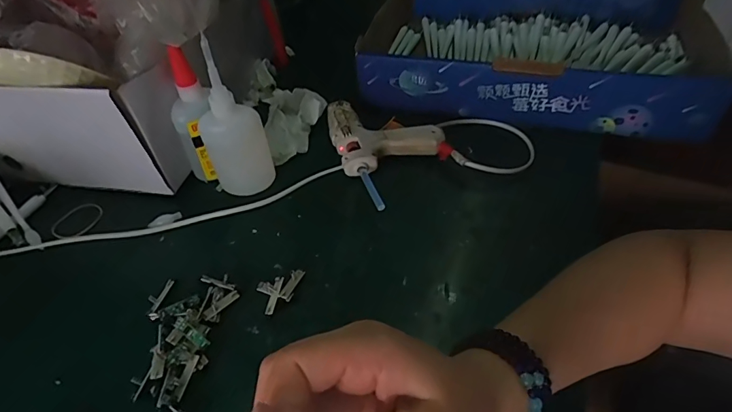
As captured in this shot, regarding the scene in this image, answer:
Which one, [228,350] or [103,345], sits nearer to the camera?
[228,350]

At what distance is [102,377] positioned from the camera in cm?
48.7

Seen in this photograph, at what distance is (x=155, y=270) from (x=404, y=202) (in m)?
0.296

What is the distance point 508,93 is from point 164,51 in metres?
0.343

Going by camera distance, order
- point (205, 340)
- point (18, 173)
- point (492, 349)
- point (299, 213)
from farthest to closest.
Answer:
point (18, 173)
point (299, 213)
point (205, 340)
point (492, 349)

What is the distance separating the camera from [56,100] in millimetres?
380

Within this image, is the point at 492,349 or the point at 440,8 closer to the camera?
the point at 492,349

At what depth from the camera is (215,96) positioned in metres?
0.386

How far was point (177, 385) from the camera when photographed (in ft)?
1.015

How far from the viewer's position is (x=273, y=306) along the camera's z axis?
0.350 m

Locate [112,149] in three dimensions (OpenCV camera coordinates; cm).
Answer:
(-23.8, -5.3, 41.4)

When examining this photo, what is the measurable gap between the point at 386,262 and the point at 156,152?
240mm

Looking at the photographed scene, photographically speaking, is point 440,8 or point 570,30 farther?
point 440,8

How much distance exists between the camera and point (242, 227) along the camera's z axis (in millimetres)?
421

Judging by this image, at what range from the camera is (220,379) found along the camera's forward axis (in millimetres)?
319

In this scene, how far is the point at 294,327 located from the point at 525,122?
1.125 ft

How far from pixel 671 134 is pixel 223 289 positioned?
465mm

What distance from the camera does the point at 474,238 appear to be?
1.277 ft

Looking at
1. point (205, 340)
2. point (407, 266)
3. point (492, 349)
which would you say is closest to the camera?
point (492, 349)

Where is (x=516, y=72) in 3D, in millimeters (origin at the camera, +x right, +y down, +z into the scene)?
(155, -139, 457)

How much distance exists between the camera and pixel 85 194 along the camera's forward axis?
475 mm

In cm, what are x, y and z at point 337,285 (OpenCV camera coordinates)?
(-2.3, 6.6, 36.7)

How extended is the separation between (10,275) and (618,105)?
2.135 ft
